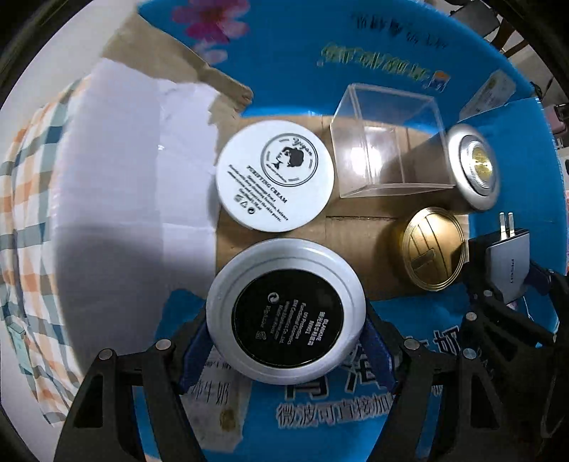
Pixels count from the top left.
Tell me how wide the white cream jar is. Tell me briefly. 6.7 cm, roughly.
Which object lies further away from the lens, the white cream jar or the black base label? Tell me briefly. The white cream jar.
